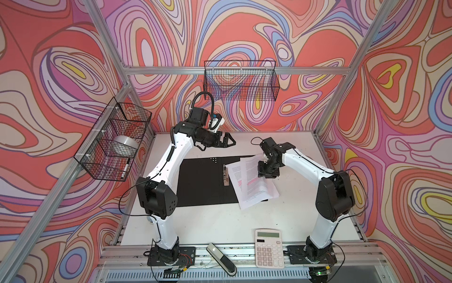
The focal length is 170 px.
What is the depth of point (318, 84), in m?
1.019
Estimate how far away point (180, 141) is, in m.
0.557
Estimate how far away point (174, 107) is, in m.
1.121
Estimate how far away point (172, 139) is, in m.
0.550
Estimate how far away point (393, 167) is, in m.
0.695
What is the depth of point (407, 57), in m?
0.644
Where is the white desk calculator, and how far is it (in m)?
(269, 252), 0.739 m
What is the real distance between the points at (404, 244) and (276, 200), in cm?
49.5
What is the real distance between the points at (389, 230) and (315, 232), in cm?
36.1
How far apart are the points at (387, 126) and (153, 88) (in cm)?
117.0
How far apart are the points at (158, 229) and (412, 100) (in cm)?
100.3
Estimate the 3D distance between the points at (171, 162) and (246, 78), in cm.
71.5
